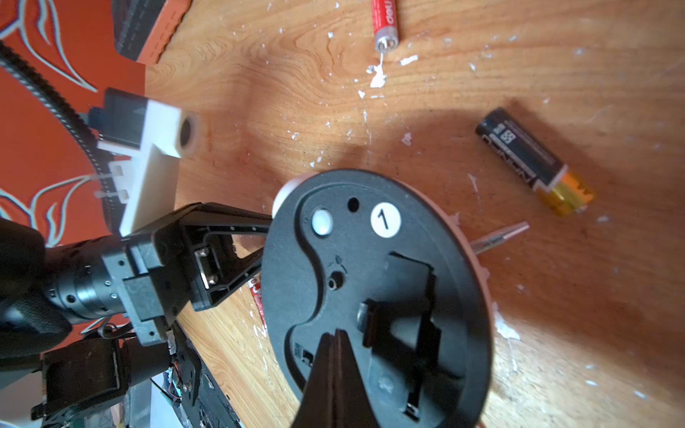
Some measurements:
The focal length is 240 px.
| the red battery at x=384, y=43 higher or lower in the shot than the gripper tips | Higher |
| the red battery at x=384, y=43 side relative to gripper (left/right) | Right |
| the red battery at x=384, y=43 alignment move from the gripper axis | Right: 28 millimeters / up: 106 millimeters |
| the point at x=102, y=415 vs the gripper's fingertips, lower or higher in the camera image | Lower |
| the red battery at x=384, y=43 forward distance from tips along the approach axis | 105 millimeters |
